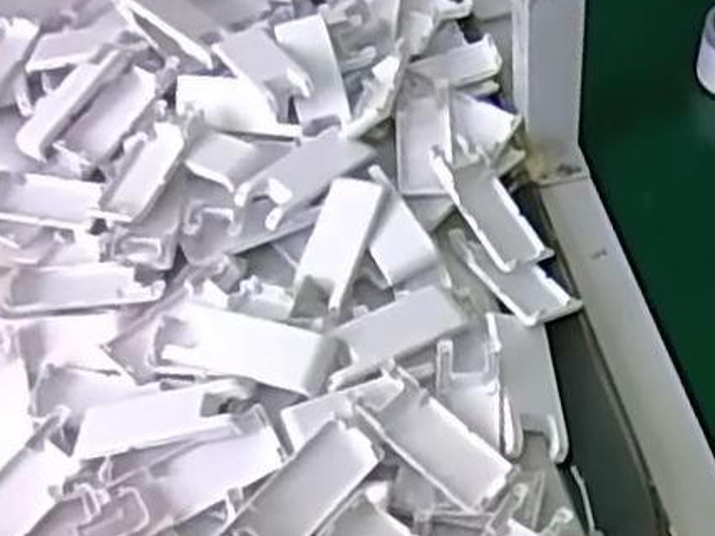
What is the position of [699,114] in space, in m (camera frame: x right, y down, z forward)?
(0.260, -0.117, 0.793)

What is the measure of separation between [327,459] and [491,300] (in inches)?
6.26

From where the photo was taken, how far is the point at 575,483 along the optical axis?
606 millimetres

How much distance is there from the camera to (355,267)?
2.294 feet

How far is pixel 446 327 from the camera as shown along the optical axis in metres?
0.658

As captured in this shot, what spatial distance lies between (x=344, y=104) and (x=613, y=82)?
242 millimetres

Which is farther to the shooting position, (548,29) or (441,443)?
(548,29)

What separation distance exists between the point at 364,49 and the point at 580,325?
0.896 ft

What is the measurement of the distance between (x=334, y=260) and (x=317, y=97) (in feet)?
0.481

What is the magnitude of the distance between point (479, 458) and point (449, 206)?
19.3cm

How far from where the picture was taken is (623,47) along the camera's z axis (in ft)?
2.909

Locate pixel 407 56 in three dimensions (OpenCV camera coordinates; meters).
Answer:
(0.038, -0.156, 0.794)

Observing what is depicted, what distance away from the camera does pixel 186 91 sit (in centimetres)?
77.1

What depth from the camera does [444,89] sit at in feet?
2.533

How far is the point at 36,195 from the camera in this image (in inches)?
29.95

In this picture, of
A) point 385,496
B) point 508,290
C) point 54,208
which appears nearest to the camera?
point 385,496

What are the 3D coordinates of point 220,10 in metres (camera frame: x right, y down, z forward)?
(-0.105, -0.199, 0.850)

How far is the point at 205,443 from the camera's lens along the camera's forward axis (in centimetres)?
60.6

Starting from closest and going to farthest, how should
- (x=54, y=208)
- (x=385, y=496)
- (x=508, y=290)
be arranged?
(x=385, y=496) → (x=508, y=290) → (x=54, y=208)

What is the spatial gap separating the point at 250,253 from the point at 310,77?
14.0 cm

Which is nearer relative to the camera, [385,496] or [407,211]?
[385,496]

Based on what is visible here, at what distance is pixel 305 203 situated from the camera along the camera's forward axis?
717 millimetres
